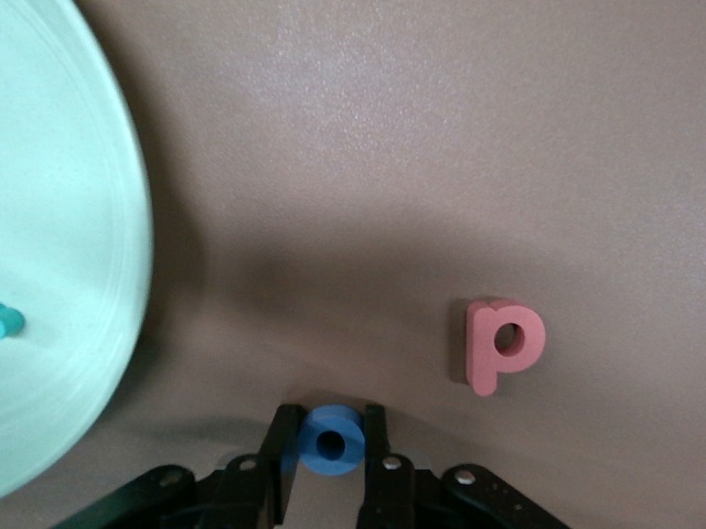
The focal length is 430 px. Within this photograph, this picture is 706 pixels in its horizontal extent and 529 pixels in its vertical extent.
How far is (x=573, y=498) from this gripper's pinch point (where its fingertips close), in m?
0.100

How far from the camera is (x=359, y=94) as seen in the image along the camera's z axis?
0.133 meters

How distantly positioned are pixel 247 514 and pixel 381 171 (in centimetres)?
10.2

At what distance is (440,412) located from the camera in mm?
158

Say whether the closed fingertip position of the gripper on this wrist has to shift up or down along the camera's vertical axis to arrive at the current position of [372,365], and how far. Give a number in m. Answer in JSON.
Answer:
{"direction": "up", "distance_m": 0.028}

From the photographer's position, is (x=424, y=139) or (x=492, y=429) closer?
(x=424, y=139)

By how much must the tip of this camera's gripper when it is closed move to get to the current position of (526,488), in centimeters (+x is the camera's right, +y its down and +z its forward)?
(7.7, 2.4, 0.2)

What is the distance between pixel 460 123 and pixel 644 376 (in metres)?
0.115

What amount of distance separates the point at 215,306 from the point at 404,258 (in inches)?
2.62

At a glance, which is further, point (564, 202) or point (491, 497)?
point (564, 202)

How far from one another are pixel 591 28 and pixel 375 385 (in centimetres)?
13.6

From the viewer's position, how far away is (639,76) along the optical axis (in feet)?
0.437

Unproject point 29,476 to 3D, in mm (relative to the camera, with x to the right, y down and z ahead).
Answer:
(-100, 64, 130)

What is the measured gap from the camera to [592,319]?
0.495 feet

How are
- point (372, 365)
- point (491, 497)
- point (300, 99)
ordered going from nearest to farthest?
point (491, 497) → point (300, 99) → point (372, 365)

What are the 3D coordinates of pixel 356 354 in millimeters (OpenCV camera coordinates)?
(0, 30, 152)

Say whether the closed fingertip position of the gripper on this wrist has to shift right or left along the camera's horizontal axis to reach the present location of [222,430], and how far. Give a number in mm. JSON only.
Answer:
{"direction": "left", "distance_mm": 39}

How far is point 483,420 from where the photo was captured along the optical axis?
15.9cm

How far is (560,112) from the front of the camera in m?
0.135

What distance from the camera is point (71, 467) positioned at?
159 mm

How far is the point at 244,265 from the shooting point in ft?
0.472

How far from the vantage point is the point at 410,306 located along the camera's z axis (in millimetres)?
149

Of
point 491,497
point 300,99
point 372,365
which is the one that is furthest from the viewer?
point 372,365

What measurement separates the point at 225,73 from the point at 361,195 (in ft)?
0.184

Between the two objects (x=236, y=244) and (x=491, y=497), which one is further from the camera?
(x=236, y=244)

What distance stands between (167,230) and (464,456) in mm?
136

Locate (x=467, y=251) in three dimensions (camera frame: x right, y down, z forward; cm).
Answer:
(3.7, -0.6, 14.5)
